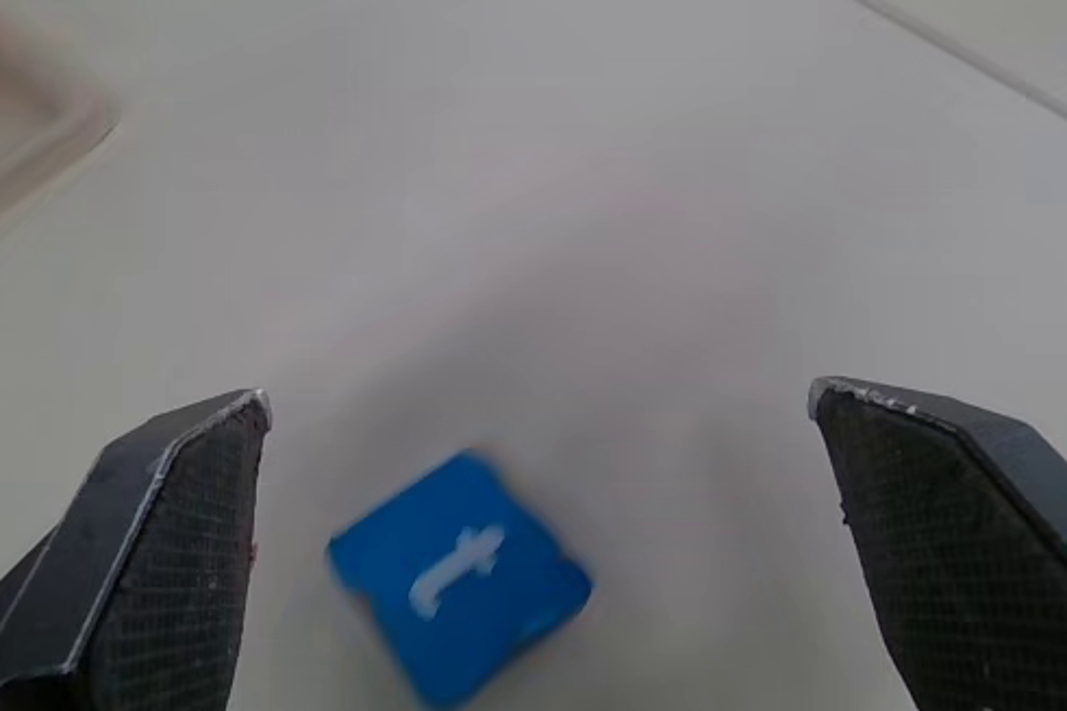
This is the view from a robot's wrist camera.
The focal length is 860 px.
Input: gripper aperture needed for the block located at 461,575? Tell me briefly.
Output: Approximately 2.9 centimeters.
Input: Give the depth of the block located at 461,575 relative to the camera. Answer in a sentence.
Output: The camera is 12.7 centimeters from the block located at 461,575.
